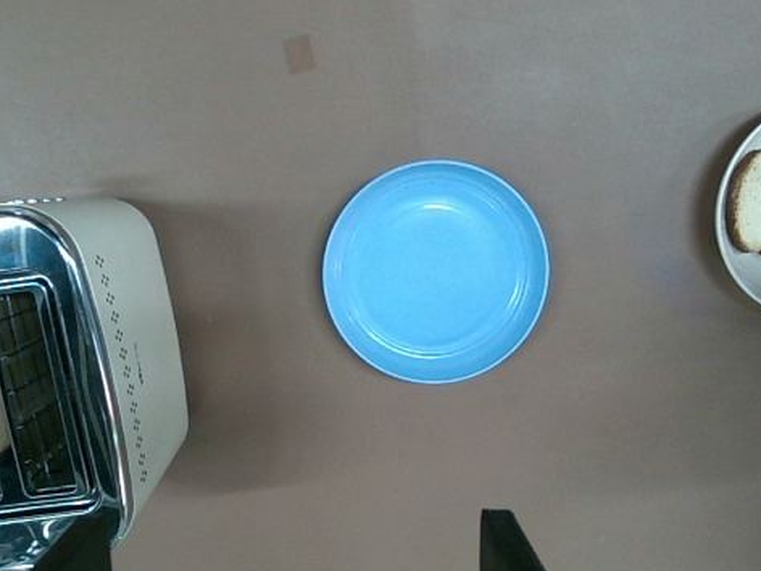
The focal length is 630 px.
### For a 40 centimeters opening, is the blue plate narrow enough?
Yes

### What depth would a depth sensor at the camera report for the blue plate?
About 56.6 centimeters

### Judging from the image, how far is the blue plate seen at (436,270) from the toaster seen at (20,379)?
About 34.7 centimeters

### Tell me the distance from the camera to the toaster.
About 43.5 centimeters

